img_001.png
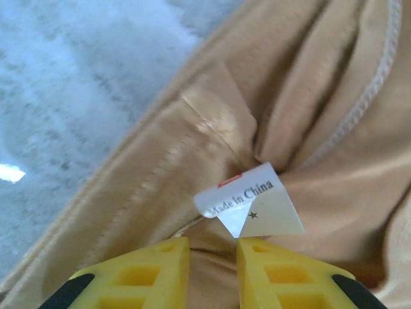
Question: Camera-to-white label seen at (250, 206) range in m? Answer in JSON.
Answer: {"answer_m": 0.079}

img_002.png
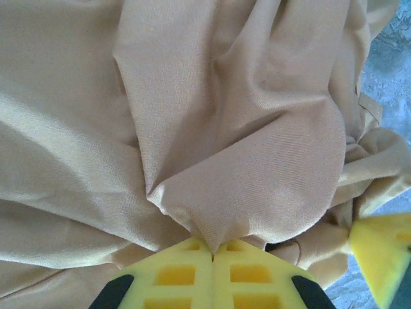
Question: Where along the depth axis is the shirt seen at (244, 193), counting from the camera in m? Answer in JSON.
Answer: {"answer_m": 0.086}

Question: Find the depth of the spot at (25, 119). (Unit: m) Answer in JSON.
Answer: {"answer_m": 0.099}

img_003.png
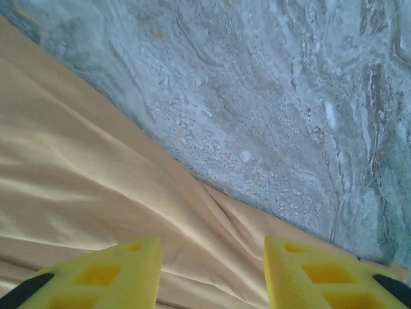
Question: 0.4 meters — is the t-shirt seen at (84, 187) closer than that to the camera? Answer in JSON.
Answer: {"answer": true}

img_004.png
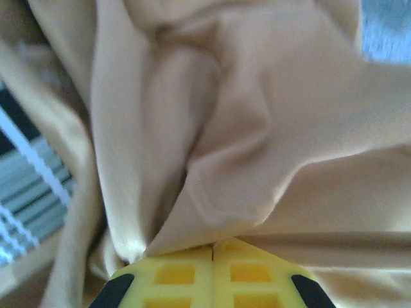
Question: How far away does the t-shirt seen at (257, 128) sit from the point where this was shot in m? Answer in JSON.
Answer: {"answer_m": 0.096}

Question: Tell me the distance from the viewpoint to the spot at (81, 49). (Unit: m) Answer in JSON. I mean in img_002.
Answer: {"answer_m": 0.116}

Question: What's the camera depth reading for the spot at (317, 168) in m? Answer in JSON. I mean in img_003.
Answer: {"answer_m": 0.273}

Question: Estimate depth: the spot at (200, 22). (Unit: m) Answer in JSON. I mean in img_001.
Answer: {"answer_m": 0.076}

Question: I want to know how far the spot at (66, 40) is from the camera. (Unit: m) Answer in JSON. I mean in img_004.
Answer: {"answer_m": 0.088}

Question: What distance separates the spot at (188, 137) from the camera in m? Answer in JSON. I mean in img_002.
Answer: {"answer_m": 0.110}

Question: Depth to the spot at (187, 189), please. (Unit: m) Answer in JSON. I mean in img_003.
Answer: {"answer_m": 0.202}

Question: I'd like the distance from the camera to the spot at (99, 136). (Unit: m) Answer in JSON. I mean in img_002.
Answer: {"answer_m": 0.106}

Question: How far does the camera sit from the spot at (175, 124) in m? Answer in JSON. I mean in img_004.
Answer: {"answer_m": 0.096}

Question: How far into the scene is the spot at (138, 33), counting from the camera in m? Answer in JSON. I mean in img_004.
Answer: {"answer_m": 0.095}

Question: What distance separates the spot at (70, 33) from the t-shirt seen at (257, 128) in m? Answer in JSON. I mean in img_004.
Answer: {"answer_m": 0.076}

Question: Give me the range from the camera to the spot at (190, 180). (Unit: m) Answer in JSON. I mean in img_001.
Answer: {"answer_m": 0.083}

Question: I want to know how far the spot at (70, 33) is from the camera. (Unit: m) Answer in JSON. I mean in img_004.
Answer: {"answer_m": 0.089}

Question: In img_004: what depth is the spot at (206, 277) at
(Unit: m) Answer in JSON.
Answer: {"answer_m": 0.062}

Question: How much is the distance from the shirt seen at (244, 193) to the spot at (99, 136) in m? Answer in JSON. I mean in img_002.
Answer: {"answer_m": 0.065}

